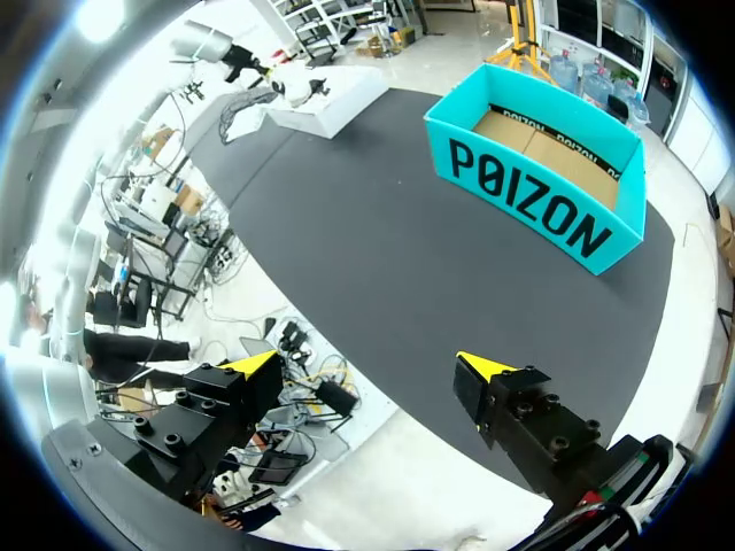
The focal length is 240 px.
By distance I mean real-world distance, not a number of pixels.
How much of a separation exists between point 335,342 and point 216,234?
197.4cm

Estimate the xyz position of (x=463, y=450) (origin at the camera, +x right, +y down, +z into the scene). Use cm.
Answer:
(15.9, 30.4, 30.5)

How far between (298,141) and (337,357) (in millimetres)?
948

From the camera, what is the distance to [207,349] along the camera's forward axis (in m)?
1.62

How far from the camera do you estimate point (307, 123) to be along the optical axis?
0.65 meters

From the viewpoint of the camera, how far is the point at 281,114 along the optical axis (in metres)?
0.69

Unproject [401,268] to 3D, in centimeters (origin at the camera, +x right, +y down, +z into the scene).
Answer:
(5.9, -0.5, 44.8)

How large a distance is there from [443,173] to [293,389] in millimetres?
1150

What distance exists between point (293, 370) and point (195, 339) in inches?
48.79

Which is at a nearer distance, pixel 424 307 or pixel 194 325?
pixel 424 307

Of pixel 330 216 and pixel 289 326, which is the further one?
pixel 289 326

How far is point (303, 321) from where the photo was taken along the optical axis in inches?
48.52

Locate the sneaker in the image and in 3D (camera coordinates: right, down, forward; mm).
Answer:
[293,84], at (-188, -462, 450)

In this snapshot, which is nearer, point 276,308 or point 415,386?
point 415,386

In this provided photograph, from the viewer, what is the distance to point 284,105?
0.76 metres

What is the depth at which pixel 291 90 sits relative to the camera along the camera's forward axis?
457 millimetres

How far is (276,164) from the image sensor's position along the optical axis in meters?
0.71

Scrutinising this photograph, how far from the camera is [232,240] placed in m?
1.86
